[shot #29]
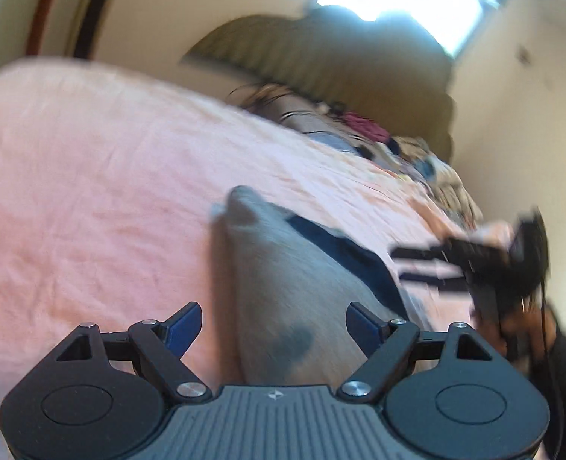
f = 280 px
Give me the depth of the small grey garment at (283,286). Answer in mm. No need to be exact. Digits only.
184
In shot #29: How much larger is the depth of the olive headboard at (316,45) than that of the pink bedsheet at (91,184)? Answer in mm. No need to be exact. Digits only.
896
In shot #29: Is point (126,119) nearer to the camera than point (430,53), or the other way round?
point (126,119)
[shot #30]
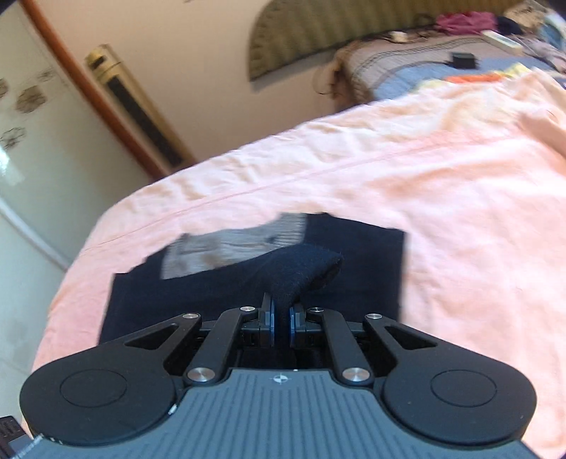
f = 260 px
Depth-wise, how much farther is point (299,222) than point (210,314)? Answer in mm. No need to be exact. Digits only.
47
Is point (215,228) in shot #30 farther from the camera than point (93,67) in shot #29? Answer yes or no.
No.
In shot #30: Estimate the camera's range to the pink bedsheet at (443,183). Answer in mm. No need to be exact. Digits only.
219
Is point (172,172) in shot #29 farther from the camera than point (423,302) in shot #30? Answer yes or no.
Yes.
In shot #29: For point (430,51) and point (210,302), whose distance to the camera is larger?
point (430,51)
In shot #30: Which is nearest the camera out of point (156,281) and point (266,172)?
point (156,281)
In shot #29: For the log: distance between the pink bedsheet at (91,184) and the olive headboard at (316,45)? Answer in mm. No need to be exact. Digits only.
1267
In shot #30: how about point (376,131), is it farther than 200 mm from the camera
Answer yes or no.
Yes.
